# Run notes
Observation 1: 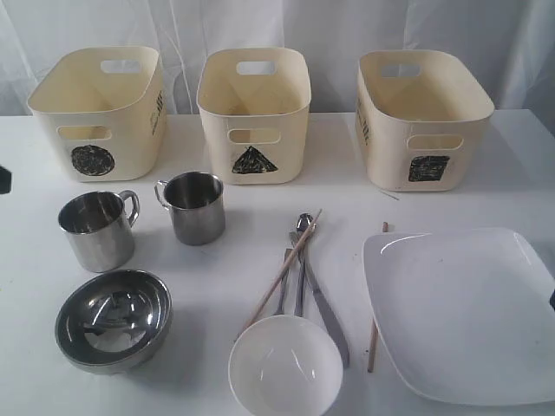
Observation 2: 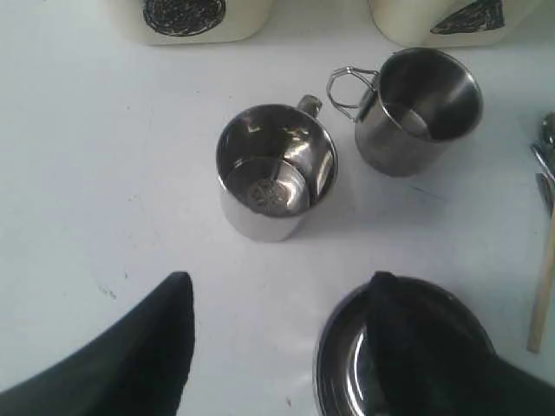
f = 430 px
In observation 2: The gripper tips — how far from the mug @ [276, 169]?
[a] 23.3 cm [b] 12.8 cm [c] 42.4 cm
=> a
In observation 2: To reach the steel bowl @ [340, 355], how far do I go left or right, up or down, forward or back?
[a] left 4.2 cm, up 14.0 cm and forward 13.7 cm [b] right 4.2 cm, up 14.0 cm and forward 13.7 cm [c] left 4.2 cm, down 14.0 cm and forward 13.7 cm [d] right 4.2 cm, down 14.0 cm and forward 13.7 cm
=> d
